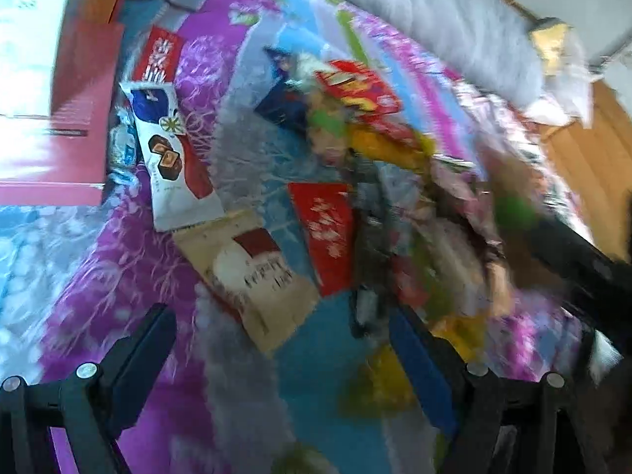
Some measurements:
Distance from camera: which is greater, the red foil packet or the grey pillow?
A. the grey pillow B. the red foil packet
Answer: A.
Can u tell how long the red foil packet is
A. 4.1 cm B. 7.9 cm
Answer: B.
At what distance from the camera does the red label appear?
A. 17.6 cm B. 25.4 cm
Answer: A.
